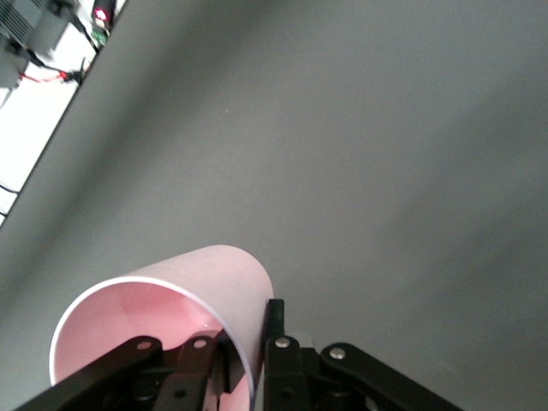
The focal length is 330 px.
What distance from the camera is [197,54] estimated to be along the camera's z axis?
54.2 centimetres

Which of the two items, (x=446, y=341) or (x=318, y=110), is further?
(x=446, y=341)

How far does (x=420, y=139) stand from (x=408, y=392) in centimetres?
47.2

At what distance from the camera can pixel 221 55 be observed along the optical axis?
534mm

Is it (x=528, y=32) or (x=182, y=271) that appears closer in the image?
(x=182, y=271)

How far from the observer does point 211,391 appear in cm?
8.9

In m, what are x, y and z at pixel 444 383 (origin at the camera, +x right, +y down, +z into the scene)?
(0.306, 0.321, 0.596)

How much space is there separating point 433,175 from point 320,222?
0.193 metres

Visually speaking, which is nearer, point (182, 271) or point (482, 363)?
point (182, 271)

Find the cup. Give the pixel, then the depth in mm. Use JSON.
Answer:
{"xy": [213, 288], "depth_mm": 129}

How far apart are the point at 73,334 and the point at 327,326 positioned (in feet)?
1.794

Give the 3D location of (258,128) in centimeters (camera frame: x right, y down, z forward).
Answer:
(-3.0, -13.1, 55.3)

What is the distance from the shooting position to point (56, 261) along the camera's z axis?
744mm

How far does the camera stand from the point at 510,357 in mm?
556

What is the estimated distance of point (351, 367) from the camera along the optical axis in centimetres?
10.2

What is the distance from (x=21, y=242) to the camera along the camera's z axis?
29.66 inches

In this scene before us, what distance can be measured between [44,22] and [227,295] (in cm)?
66.5

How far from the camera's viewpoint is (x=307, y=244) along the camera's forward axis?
1.931 feet
